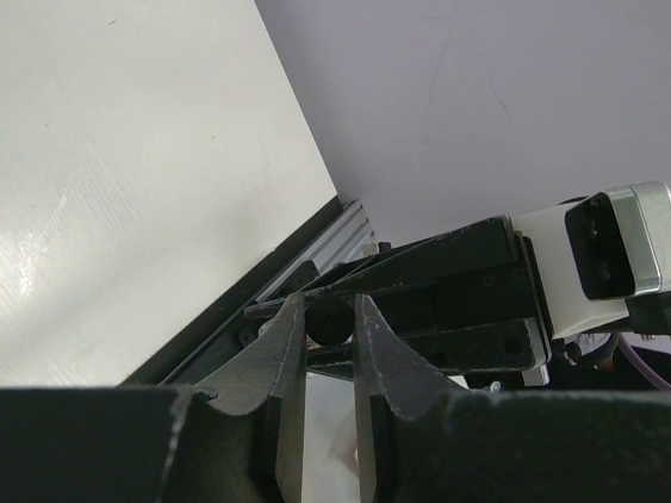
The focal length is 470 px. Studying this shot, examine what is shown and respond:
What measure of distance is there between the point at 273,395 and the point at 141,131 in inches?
21.43

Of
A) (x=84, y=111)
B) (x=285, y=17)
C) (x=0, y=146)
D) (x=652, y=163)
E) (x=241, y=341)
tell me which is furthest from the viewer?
(x=285, y=17)

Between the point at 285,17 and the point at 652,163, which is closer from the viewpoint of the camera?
the point at 652,163

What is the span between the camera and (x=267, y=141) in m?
0.72

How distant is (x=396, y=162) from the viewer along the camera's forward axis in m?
0.83

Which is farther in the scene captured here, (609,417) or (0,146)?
(0,146)

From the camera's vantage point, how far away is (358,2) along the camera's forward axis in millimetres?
723

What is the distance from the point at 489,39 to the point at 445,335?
23.29 inches

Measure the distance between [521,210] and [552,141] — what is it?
124 mm

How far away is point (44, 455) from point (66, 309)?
48.4 centimetres

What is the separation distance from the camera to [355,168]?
870mm

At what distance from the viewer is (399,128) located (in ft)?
2.60

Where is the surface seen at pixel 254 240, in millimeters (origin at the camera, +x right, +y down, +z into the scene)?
(-116, -16, 669)

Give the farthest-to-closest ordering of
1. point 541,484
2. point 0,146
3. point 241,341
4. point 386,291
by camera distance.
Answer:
point 241,341
point 0,146
point 386,291
point 541,484

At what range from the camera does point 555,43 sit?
63.0 cm

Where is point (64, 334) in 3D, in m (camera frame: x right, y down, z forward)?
(-0.259, 0.079, 0.446)

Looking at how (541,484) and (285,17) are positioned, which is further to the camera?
(285,17)

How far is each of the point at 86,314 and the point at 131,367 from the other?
0.247 ft

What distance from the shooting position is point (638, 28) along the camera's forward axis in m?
0.58

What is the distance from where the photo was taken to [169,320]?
540mm

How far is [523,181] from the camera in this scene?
2.436 ft

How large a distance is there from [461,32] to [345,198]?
0.36 m

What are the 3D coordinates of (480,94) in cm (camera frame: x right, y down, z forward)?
(22.2, -23.9, 70.8)
